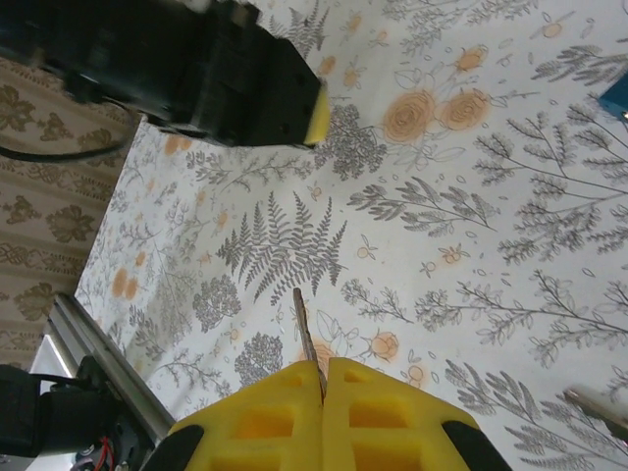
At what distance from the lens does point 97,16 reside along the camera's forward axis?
0.496 ft

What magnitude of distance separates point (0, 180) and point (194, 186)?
364mm

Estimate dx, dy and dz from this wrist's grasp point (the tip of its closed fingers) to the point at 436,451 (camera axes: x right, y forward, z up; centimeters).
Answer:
(1.6, -3.7, 0.4)

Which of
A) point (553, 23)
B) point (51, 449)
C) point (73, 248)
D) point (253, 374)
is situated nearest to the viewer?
point (553, 23)

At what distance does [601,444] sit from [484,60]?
0.224 metres

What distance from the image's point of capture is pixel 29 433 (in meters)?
0.353

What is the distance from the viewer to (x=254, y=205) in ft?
1.205

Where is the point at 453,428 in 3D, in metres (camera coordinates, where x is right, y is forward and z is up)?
(0.022, 0.061, -0.031)

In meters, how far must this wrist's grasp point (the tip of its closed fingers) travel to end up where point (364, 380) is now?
0.018

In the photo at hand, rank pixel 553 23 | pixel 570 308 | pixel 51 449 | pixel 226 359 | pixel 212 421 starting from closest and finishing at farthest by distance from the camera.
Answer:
pixel 212 421
pixel 570 308
pixel 553 23
pixel 226 359
pixel 51 449

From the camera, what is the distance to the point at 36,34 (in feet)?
0.473

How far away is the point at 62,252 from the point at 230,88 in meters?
0.632

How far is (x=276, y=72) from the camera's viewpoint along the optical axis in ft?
0.654

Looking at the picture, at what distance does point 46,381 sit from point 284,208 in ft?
1.162

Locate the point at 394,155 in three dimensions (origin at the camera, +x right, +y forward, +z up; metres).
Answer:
(0.056, 0.277, 0.058)

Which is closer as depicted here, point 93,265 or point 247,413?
point 247,413

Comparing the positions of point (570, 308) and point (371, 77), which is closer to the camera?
point (570, 308)

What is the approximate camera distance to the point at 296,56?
8.03 inches

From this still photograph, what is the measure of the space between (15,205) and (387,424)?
0.722 meters

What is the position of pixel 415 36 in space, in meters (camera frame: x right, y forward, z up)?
(0.076, 0.294, 0.153)

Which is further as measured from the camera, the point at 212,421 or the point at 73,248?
the point at 73,248

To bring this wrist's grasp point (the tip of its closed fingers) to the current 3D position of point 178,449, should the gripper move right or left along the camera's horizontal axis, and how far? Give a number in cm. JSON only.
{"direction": "left", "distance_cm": 2.2}

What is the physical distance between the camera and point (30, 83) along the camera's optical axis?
22.83 inches

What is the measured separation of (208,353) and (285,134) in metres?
0.231

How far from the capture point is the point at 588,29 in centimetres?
21.4

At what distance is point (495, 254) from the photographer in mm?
214

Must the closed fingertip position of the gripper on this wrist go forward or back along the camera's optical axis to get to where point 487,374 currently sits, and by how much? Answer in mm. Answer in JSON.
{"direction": "forward", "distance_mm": 107}
